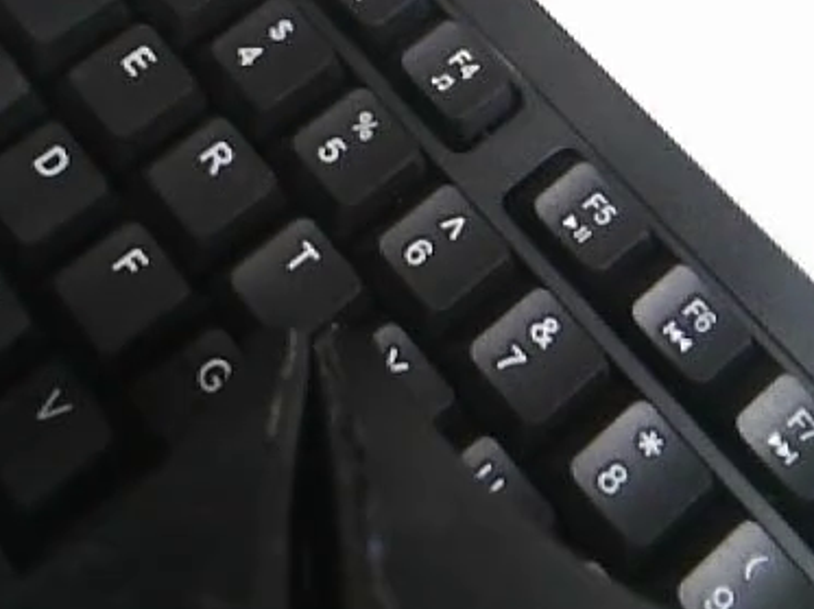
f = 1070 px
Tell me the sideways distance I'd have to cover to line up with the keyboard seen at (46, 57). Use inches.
Roughly 1.5 inches left for the keyboard seen at (46, 57).
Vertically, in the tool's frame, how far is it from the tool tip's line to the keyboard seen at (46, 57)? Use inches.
Around 1.3 inches up, I think.
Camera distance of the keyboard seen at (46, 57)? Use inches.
Somewhere near 6.2 inches.
